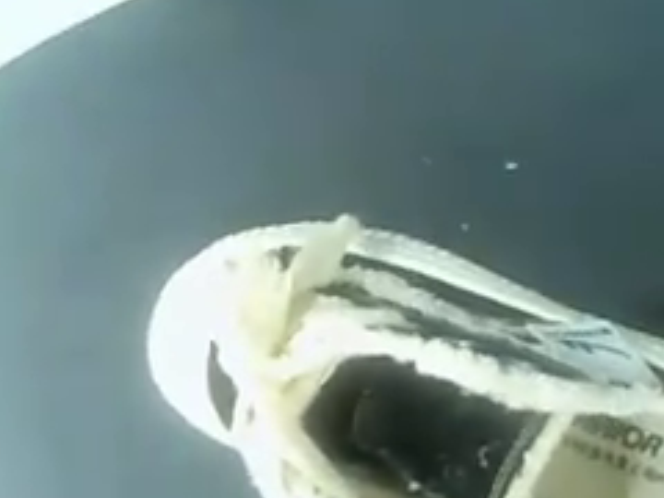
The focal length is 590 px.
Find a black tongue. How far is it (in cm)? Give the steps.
Position in the image: (361, 427)
Edge pixels: (325, 389), (507, 470)
Span in the image = sqrt((507 - 325)^2 + (470 - 389)^2) = 199 px
True span: about 6.3 cm
Depth = focal length * true span / span in the image = 590 * 6.3 / 199 = 18.7 cm
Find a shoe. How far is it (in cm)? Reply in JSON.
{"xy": [515, 435], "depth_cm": 16.9}
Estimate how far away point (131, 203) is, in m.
0.276
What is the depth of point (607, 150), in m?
0.216
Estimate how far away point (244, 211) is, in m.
0.259
